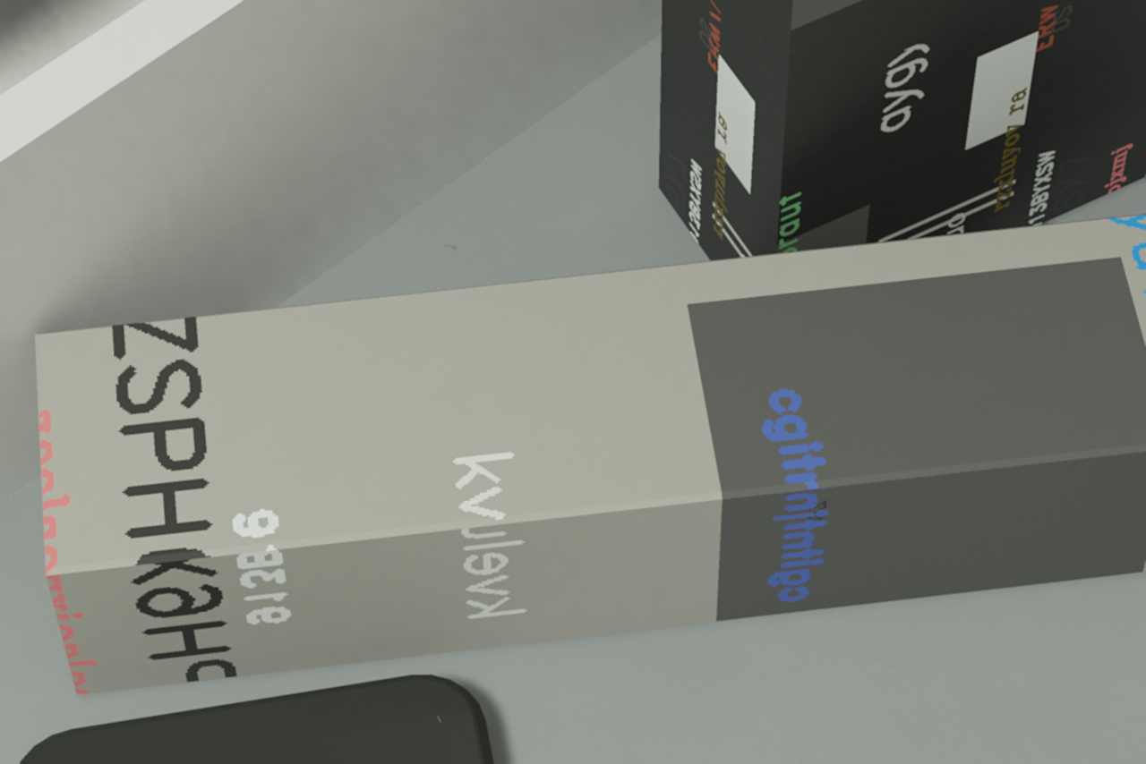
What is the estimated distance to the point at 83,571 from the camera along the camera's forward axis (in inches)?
19.37

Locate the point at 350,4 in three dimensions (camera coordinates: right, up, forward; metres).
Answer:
(-0.034, 0.058, 0.523)

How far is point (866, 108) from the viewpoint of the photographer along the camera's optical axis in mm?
518

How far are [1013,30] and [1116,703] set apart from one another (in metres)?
0.104

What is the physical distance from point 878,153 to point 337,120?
8.6 cm

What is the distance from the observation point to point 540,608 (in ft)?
1.695

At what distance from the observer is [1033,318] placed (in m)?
0.515

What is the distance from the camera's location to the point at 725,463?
1.643 feet

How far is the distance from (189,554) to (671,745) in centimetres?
8.0

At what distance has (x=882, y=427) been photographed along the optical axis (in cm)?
50.4

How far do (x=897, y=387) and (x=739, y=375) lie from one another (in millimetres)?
24

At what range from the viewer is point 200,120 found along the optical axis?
0.514 m

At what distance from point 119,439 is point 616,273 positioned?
80 mm

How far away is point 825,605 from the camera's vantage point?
52.6 centimetres

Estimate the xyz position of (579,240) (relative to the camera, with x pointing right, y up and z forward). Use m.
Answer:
(0.001, 0.024, 0.570)

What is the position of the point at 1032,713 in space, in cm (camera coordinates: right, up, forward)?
(7.0, -5.0, 51.7)

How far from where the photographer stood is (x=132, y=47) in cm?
49.7
